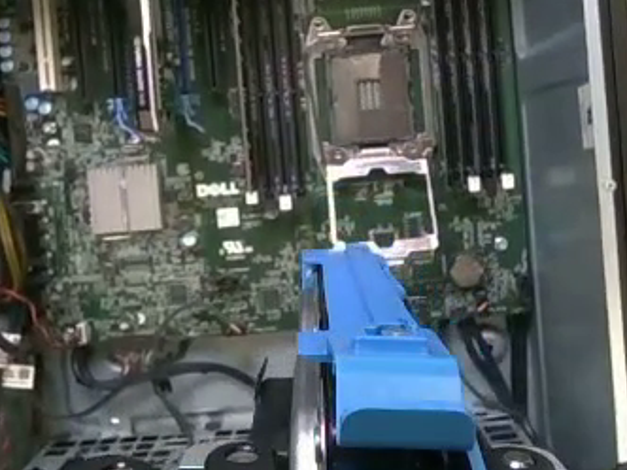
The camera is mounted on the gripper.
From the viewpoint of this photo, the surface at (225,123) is 0.467 metres away.
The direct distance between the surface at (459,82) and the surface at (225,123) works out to 0.148 metres.
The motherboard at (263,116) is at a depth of 0.465 metres.
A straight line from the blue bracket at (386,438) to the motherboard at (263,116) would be 0.375 metres long.
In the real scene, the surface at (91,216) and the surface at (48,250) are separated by 0.038 metres, point to point.
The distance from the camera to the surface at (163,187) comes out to 0.471 metres.
